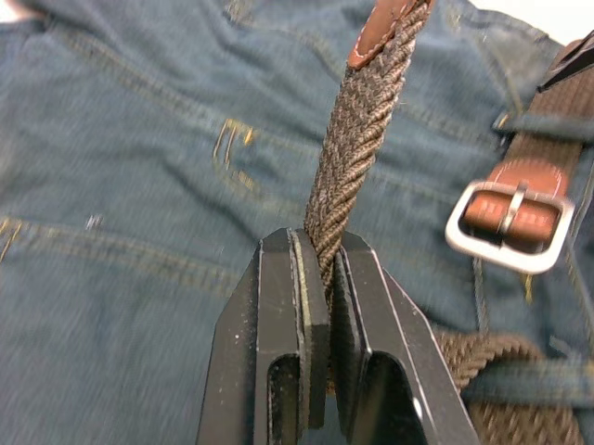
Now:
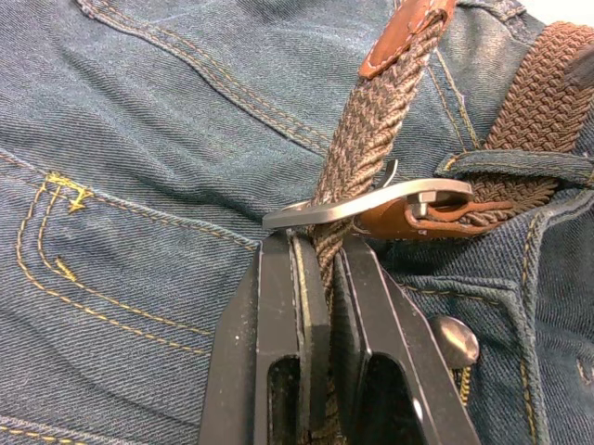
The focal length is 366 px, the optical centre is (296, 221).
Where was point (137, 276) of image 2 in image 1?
hidden
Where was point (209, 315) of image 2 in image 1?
hidden
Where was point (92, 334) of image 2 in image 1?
hidden
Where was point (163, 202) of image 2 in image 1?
hidden
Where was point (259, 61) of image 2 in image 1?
hidden
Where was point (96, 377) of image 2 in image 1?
hidden
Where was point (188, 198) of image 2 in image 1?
hidden
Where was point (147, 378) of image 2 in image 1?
hidden
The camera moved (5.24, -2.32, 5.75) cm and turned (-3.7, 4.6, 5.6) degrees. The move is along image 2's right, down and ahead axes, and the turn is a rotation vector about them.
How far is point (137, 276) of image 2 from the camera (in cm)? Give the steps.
Match in image 1: hidden, so can't triangulate
Depth by eye ≈ 11.6 cm
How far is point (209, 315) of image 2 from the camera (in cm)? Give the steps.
Match in image 1: hidden, so can't triangulate
Depth by eye ≈ 11.3 cm
